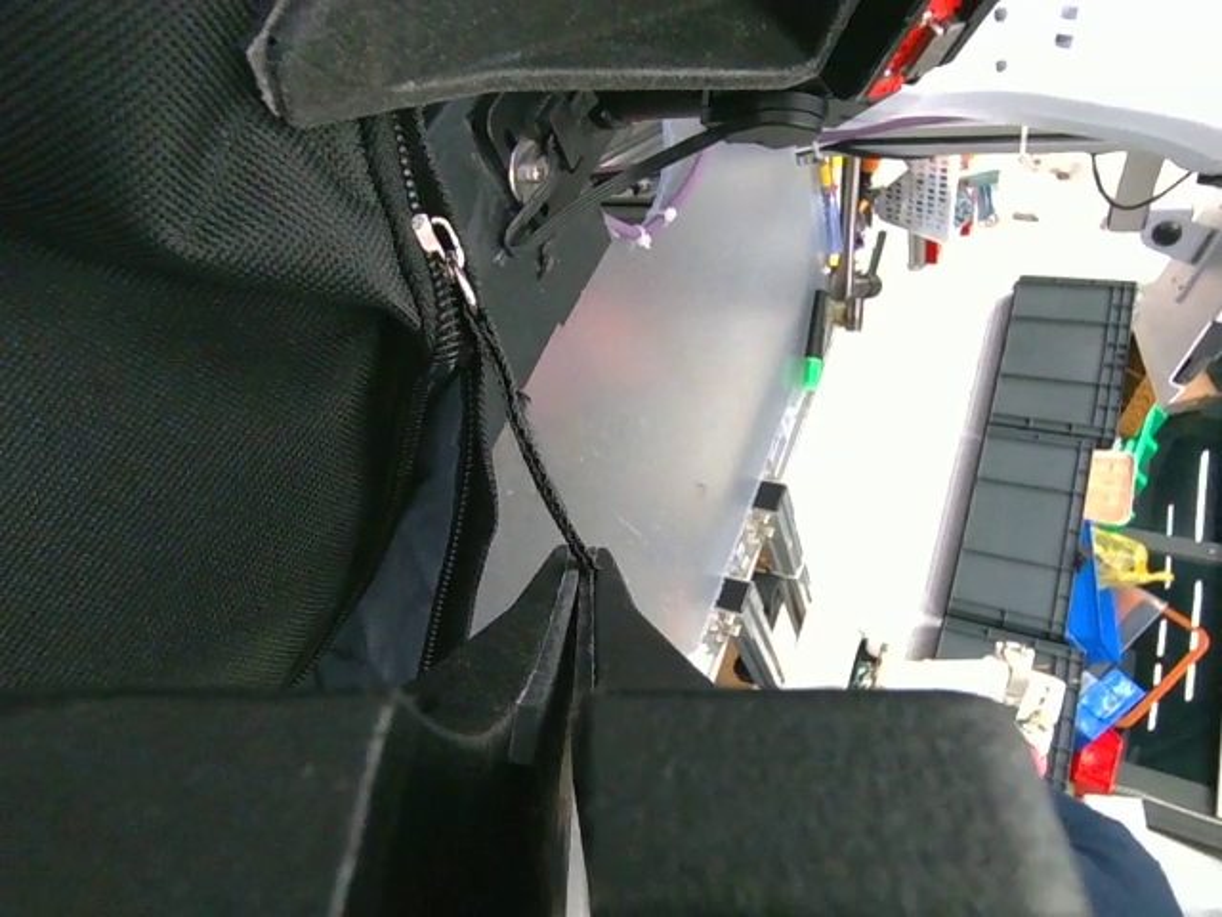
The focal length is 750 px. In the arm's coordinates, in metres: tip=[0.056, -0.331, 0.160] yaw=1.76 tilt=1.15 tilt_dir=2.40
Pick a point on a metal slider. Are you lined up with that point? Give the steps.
Metal slider: pixel (436, 237)
Where the gripper would land if lowered straight down: (138, 458)
Gap right in the picture ≈ -0.023 m (measured parallel to the ground, though from here the point appears right of the landing spot)
Gap up in the picture ≈ 0.061 m
Picture right, in the arm's axes = (cos(yaw), sin(yaw)) = (cos(1.76), sin(1.76)) = (-0.188, 0.982)
Picture up, in the arm's axes = (-sin(yaw), cos(yaw)) = (-0.982, -0.188)
Move = gap right × picture right + gap up × picture up = -0.023 × (-0.188, 0.982) + 0.061 × (-0.982, -0.188) = (-0.056, -0.034) m
New position = tip + move = (0.056, -0.331) + (-0.056, -0.034) = (0.000, -0.365) m
Distance to move = √((-0.056)² + (-0.034)²) = 0.066 m
Lined up (within 0.02 m)? 0.066 ≥ 0.02, so no
